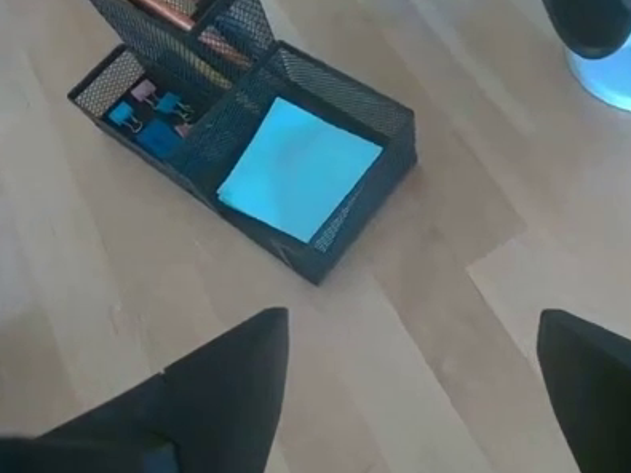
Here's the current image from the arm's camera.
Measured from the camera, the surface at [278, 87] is 34.3cm away.
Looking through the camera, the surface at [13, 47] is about 44.1cm away.
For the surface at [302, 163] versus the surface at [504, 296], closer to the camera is the surface at [504, 296].
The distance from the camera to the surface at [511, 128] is 32.5cm.
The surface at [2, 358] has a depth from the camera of 33.5cm.
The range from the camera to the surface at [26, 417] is 31.6cm.
